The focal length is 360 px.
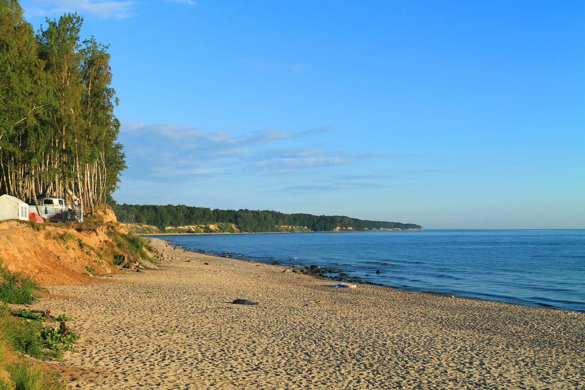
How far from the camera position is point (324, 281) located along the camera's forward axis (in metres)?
31.7

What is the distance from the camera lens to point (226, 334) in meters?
13.0

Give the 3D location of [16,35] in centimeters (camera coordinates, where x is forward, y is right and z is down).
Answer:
(2530, -1913, -1106)

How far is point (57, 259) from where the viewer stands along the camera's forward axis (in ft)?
72.6

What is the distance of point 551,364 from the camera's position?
1174 centimetres

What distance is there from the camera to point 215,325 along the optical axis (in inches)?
558

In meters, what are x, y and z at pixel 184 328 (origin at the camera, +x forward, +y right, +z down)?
(13.47, -3.98, 4.94)

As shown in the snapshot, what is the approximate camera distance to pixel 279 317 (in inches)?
642

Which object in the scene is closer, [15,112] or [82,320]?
[82,320]

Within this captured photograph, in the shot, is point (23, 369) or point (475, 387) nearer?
point (23, 369)

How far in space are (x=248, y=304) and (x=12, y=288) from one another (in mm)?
9960

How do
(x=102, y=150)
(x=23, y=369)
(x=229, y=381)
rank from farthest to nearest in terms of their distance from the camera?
(x=102, y=150)
(x=229, y=381)
(x=23, y=369)

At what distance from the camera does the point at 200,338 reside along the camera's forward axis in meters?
12.4

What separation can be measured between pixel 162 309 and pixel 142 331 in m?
3.68

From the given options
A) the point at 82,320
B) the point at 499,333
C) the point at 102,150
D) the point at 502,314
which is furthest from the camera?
the point at 102,150

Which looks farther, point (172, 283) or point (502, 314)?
point (172, 283)

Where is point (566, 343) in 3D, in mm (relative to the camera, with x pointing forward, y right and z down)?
(14406, 10839, 5884)

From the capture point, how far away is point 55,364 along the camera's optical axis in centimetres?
882

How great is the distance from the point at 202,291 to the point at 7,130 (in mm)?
16610

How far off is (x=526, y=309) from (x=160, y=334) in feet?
67.8

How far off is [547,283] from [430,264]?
17.3 m

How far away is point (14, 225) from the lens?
70.6 feet

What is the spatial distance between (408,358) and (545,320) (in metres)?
11.8
